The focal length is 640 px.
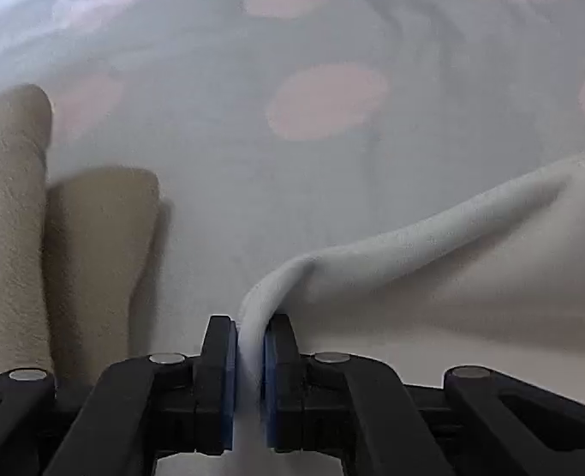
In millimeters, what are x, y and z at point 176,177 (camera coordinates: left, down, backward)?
(62, -32, -336)

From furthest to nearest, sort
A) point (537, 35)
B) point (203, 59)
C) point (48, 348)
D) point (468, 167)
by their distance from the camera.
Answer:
point (203, 59)
point (537, 35)
point (468, 167)
point (48, 348)

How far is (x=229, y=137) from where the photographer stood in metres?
0.349

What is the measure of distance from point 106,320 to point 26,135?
0.102 meters

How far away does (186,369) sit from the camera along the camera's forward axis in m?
0.106

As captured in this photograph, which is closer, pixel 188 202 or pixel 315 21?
pixel 188 202

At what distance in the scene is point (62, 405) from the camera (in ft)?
0.300

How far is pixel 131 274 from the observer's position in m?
0.268

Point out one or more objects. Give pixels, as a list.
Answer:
- white crew-neck shirt (549, 256)

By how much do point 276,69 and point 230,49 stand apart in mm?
48

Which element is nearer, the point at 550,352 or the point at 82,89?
the point at 550,352

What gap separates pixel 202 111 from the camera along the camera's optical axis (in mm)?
369

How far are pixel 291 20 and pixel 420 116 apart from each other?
0.143m

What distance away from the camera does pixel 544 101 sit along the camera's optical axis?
31.1 cm

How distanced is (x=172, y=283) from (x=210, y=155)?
0.282 ft

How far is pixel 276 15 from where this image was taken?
42.7cm

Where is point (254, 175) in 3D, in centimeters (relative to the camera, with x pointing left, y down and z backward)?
(1.9, -3.2, -32.4)

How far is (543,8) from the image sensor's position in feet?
1.201
